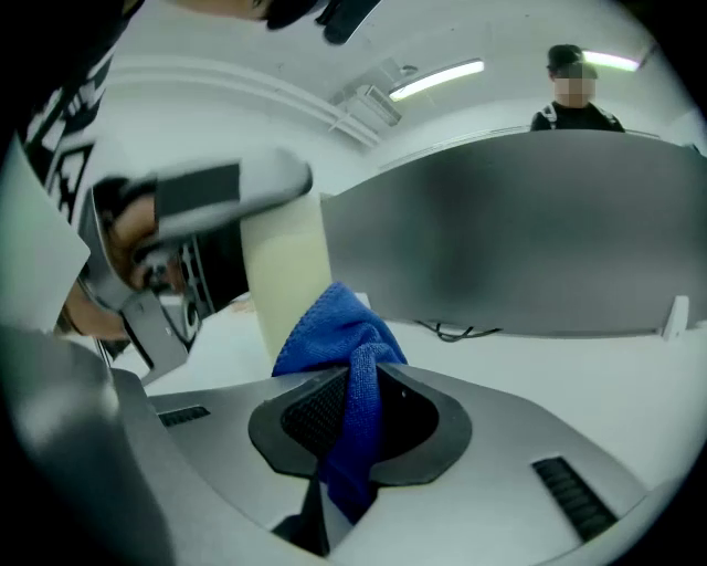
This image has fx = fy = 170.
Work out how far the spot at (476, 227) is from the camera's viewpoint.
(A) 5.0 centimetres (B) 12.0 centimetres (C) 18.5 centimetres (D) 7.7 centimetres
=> C
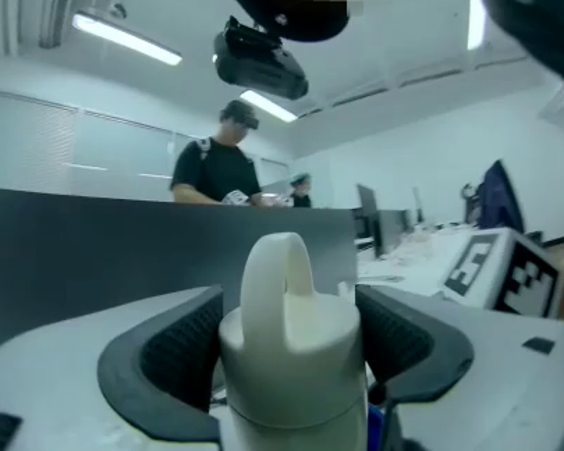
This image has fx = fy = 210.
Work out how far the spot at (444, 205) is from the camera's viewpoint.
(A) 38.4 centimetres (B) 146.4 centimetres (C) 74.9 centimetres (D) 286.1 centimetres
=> D
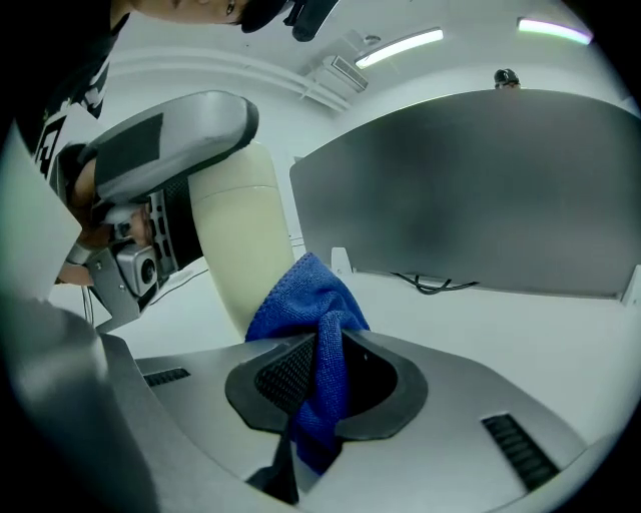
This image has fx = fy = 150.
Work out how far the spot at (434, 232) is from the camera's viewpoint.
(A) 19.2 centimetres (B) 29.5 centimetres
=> A
